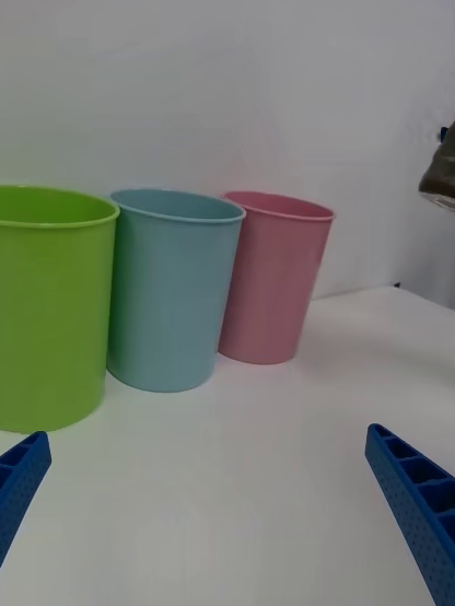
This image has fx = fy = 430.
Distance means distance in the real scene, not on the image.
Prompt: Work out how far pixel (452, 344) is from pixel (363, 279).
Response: 10.2 inches.

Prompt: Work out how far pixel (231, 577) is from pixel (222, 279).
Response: 12.0 inches.

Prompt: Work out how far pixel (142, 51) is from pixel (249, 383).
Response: 17.1 inches.

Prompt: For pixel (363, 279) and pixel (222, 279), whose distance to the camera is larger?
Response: Pixel (363, 279).

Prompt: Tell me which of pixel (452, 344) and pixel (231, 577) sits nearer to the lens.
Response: Pixel (231, 577).

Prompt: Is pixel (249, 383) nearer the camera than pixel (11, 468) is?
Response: No.

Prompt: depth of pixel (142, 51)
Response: 20.3 inches.

